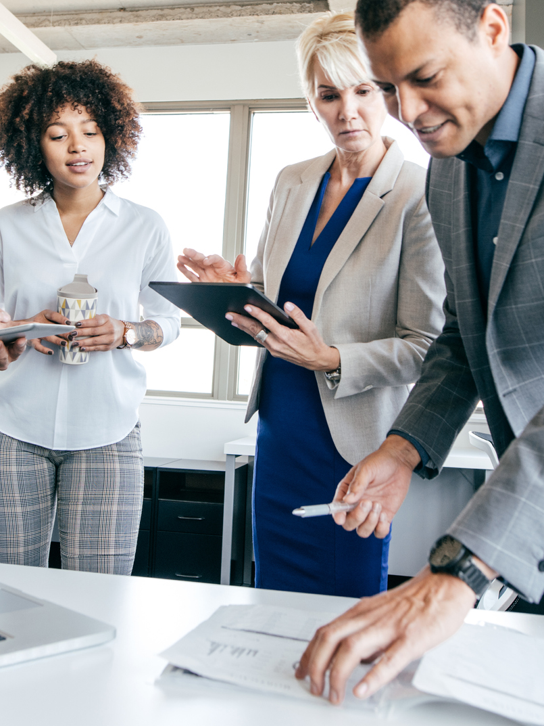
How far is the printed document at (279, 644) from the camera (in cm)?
82.2
